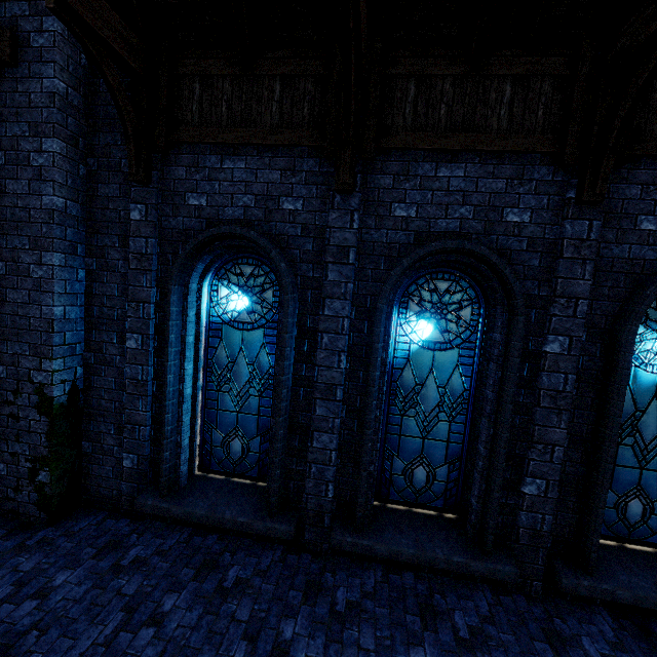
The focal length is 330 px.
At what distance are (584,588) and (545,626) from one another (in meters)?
0.69

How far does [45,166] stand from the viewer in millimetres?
4566

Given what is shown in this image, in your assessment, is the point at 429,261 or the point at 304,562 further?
the point at 304,562

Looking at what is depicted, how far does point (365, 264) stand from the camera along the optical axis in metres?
4.56

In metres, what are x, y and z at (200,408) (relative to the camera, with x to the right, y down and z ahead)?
(-2.15, 1.34, 5.52)

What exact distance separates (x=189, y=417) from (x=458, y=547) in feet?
14.3

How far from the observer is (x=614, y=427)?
404cm

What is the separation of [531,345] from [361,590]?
3.99m

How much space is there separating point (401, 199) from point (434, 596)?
17.6 ft

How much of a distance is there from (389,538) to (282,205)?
490cm

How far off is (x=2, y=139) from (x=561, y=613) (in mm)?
10014

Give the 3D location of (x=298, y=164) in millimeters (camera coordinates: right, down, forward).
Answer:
(-422, -2282, 4578)

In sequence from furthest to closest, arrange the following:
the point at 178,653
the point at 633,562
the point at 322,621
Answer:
1. the point at 633,562
2. the point at 322,621
3. the point at 178,653

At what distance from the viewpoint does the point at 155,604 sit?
3.99 metres

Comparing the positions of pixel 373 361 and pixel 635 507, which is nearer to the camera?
pixel 373 361

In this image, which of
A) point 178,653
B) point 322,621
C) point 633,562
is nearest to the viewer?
point 178,653

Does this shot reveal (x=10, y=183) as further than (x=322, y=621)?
Yes

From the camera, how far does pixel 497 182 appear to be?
425 centimetres

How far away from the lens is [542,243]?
13.9 ft

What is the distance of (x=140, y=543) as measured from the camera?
4.89 m

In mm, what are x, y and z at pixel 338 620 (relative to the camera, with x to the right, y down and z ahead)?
(118, 3544, 3986)

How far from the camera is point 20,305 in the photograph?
15.8 ft

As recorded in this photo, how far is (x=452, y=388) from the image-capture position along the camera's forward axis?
194 inches
